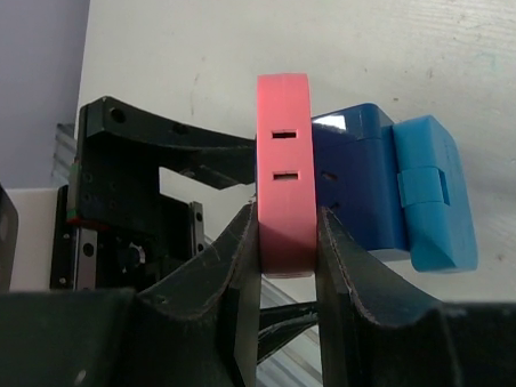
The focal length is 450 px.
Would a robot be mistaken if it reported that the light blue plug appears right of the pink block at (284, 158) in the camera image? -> No
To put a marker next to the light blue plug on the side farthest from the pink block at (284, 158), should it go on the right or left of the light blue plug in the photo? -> Right
